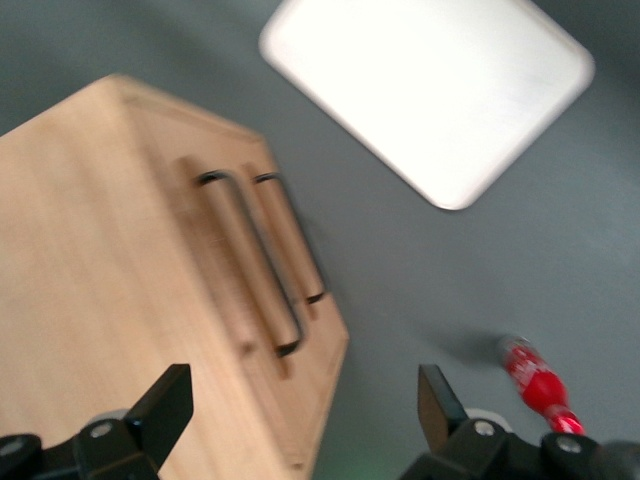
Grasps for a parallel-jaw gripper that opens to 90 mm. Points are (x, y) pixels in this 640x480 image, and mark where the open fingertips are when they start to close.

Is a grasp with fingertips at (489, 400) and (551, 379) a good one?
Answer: No

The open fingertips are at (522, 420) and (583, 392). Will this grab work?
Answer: Yes

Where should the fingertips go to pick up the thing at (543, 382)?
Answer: [[524, 420], [587, 398]]

